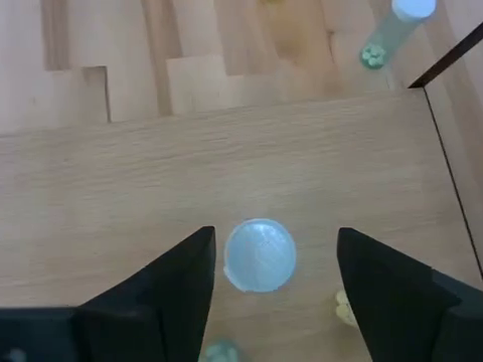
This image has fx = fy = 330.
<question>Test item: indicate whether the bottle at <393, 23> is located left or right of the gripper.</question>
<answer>right</answer>
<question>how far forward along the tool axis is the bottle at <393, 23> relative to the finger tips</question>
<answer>approximately 14.9 centimeters</answer>
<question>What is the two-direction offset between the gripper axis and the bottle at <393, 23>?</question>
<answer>right by 8.9 centimeters, up by 8.3 centimeters</answer>
